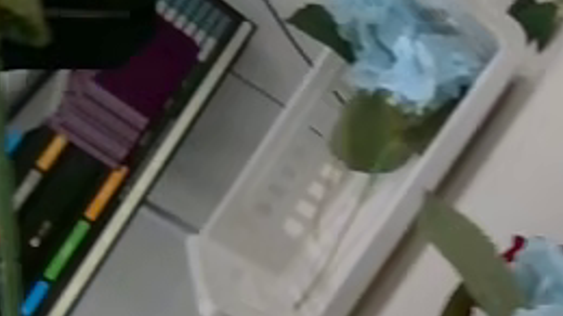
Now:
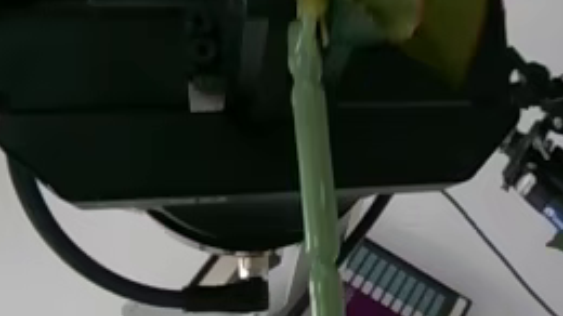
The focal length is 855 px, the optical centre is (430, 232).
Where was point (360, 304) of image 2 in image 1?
hidden
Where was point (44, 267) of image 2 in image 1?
out of view
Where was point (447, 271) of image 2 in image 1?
out of view
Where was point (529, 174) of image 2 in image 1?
out of view
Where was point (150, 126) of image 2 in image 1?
out of view
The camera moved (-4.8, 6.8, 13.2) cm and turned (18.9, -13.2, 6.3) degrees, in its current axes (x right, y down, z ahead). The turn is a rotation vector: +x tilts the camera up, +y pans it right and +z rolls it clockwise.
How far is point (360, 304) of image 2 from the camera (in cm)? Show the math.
In image 1: hidden, so can't triangulate
Estimated depth ≈ 219.8 cm
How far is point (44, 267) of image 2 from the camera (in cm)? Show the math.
In image 1: out of view, so can't triangulate
Estimated depth ≈ 223.2 cm
